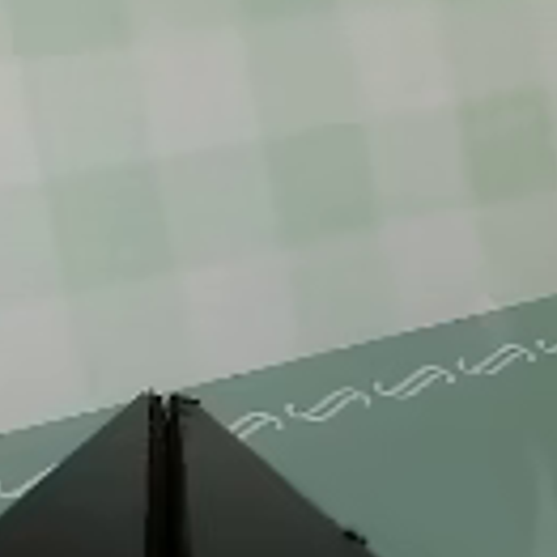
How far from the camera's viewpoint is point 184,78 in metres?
0.349

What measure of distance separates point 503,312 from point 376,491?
83 millimetres

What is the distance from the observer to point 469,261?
15.27 inches

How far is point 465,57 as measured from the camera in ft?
1.275

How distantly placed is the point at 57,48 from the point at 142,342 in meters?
0.102

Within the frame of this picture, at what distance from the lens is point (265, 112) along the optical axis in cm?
36.0

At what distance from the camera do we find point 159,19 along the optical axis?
34.6cm

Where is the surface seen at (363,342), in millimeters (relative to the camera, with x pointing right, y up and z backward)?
(30, -23, -372)

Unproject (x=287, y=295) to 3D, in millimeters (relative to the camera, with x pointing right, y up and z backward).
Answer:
(3, -6, -362)

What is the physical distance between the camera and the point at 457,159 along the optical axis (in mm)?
387

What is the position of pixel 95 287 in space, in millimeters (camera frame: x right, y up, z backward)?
(-61, -3, -337)

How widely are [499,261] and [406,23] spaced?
0.312 ft

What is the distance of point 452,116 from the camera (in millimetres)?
387

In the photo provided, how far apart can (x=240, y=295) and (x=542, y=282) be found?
121 millimetres

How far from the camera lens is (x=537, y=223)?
0.399 m

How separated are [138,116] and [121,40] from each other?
0.026 meters

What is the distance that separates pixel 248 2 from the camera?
0.358 m

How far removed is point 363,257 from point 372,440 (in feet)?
0.216
